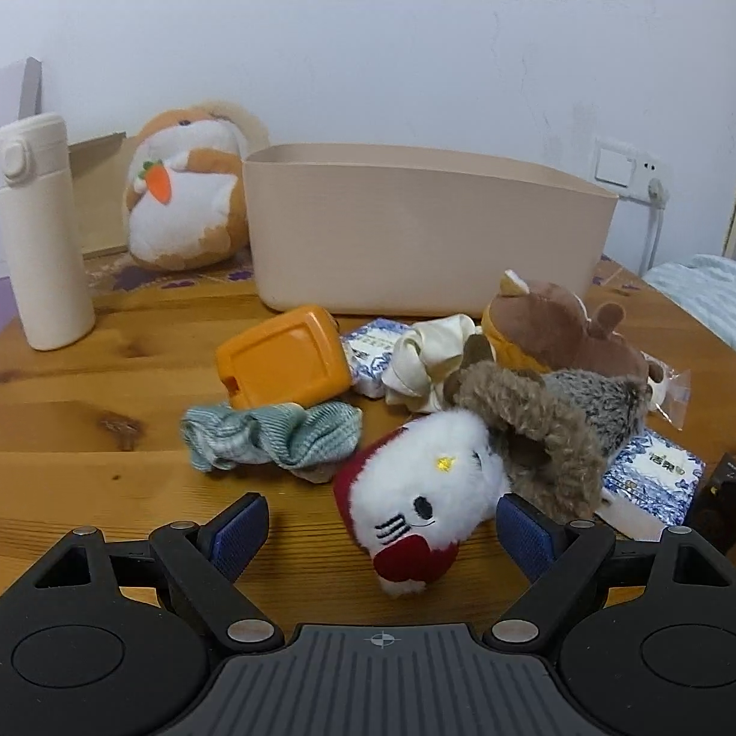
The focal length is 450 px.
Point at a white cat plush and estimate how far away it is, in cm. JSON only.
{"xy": [422, 495], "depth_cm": 14.7}
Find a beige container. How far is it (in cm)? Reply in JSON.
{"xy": [420, 231], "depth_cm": 29.2}
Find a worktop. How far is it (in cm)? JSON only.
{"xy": [42, 433], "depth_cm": 20.8}
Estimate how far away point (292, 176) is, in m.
0.262
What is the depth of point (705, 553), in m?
0.074
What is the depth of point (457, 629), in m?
0.061
